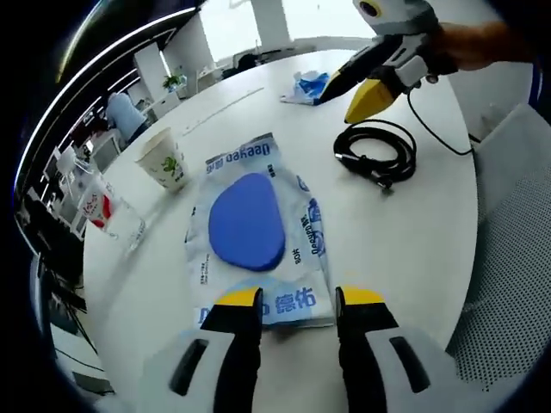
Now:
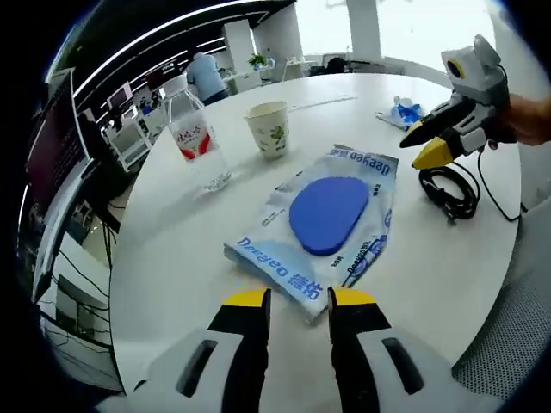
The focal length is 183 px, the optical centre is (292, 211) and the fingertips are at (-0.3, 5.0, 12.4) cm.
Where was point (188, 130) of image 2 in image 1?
[88, 201]
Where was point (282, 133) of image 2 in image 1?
[175, 162]
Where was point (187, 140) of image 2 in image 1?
[91, 211]
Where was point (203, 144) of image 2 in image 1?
[105, 208]
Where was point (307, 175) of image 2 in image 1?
[203, 207]
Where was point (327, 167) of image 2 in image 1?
[215, 184]
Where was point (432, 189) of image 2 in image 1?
[351, 161]
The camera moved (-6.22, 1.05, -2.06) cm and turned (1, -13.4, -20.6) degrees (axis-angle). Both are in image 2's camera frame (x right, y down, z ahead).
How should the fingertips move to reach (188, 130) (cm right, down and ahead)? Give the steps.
Match in image 1: (88, 201)
Lens distortion: too large to triangulate
Estimated depth ≈ 17.9 cm
Right of the camera ≈ -12.7 cm
Down from the camera ≈ -9.9 cm
Offset = (right, down, depth) - fingertips = (-12.7, -9.9, 17.9) - (-0.3, 5.0, 12.4) = (-12.4, -14.9, 5.5) cm
Would the fingertips close on that exact spot? no
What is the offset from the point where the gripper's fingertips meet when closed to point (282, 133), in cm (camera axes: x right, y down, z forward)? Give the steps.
Match in image 1: (175, 162)
Lens distortion: too large to triangulate
Estimated depth ≈ 26.1 cm
Right of the camera ≈ -1.5 cm
Down from the camera ≈ -12.0 cm
Offset = (right, down, depth) - fingertips = (-1.5, -12.0, 26.1) - (-0.3, 5.0, 12.4) = (-1.2, -17.0, 13.7) cm
Would the fingertips close on that exact spot? no
